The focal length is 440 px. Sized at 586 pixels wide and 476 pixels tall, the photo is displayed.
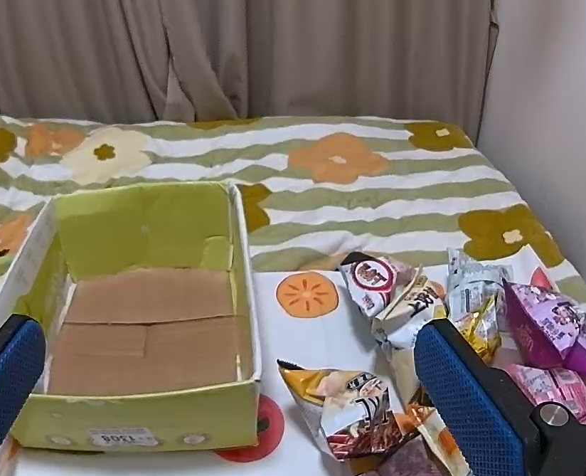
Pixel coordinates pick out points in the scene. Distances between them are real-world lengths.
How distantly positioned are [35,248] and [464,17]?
1.586m

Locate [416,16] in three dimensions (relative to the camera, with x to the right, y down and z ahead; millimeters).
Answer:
(485, -807, 1444)

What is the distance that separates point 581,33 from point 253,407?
123.2cm

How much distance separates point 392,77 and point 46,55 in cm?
135.9

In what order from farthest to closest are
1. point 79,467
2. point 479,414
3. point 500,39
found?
point 500,39 → point 79,467 → point 479,414

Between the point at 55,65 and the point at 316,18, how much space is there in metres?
1.017

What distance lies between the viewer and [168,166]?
52.71 inches

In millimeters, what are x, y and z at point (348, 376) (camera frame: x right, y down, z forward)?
(60, 142, 434)

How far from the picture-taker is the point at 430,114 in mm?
1698

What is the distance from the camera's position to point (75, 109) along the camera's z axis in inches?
60.98

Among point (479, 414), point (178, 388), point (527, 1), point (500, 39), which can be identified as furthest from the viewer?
point (500, 39)

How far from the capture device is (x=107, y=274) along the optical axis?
0.623 metres

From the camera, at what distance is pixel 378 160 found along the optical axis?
1.413 m

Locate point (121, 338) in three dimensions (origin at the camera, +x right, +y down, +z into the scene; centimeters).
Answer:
(-22.4, 13.8, 54.3)

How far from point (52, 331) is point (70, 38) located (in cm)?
132.7

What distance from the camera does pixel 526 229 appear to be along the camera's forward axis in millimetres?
1084

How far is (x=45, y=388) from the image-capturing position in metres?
0.459

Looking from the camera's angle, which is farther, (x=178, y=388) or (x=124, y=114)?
(x=124, y=114)

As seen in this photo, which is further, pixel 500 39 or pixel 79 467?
pixel 500 39

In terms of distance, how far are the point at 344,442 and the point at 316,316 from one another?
24.9 cm

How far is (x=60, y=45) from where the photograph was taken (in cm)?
139.1

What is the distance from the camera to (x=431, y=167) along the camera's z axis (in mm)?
1392
